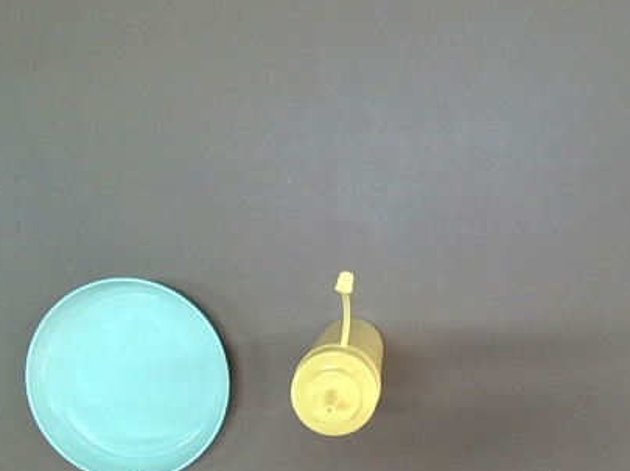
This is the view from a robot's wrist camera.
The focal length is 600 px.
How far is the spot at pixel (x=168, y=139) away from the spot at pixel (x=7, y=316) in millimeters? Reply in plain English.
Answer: It's about 243 millimetres.
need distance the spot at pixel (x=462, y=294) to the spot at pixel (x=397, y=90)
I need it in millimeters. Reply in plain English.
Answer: Estimated: 203 millimetres.
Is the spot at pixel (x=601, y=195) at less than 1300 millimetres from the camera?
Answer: yes
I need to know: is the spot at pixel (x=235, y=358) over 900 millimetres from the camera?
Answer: no
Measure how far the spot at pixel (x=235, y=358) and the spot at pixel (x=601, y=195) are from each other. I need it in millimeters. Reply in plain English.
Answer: The distance is about 386 millimetres.
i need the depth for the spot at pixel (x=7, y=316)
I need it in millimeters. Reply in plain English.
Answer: 638 millimetres, roughly.
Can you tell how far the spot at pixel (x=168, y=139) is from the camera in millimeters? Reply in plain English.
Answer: It's 610 millimetres away.
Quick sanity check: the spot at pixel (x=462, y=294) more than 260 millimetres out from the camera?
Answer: yes
